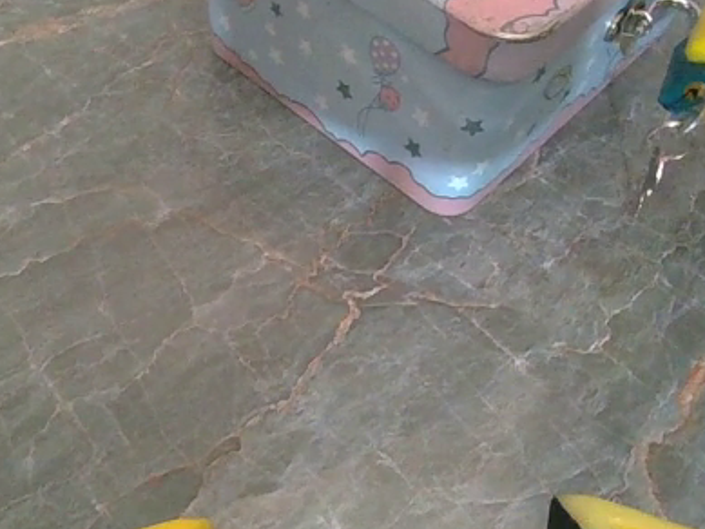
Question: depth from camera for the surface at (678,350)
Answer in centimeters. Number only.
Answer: 21.8

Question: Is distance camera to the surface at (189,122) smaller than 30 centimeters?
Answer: Yes

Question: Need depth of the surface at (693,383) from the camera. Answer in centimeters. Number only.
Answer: 21.2

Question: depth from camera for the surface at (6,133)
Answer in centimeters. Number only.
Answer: 24.0

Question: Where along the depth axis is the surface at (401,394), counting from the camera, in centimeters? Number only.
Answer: 20.1

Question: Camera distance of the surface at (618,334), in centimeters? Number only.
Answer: 21.9

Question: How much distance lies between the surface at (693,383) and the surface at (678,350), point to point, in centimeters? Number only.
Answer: 1.1

